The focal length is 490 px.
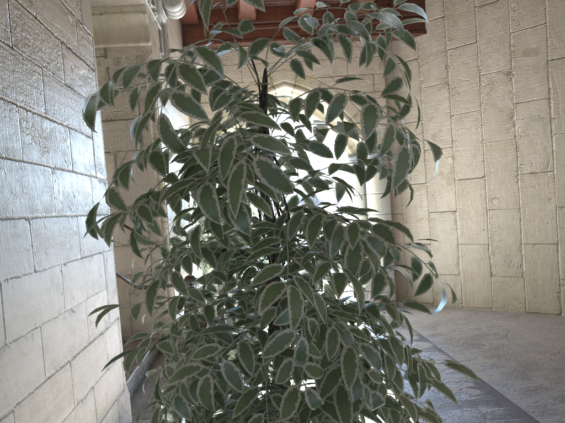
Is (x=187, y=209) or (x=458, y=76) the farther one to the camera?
(x=458, y=76)

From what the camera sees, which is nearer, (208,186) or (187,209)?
(208,186)

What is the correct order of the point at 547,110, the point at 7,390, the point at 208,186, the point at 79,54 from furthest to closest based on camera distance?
the point at 547,110
the point at 79,54
the point at 7,390
the point at 208,186

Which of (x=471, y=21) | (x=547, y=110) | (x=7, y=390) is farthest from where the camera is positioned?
(x=471, y=21)

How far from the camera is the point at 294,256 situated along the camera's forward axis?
0.84m

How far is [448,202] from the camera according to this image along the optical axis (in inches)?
205

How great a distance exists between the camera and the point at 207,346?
32.2 inches

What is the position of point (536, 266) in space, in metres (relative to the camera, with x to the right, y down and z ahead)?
(2.43, 0.31, 4.69)

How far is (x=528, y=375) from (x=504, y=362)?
28 cm

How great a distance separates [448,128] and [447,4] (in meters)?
1.25

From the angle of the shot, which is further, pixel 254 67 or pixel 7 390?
pixel 7 390

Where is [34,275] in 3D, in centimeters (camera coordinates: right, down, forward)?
(-61, 10, 120)

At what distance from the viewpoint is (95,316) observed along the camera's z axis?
164 cm

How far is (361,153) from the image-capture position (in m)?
1.17

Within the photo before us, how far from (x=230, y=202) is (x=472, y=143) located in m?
4.81

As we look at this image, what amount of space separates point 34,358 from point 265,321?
657 mm

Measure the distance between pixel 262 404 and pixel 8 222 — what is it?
70 centimetres

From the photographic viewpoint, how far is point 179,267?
3.69 feet

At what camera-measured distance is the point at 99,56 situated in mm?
3131

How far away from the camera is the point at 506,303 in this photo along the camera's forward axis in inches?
193

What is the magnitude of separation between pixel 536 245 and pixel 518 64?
5.69 feet

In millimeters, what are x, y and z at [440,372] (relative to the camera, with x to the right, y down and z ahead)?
(1086, 949, 3359)

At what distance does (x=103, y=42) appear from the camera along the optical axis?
3.08 m
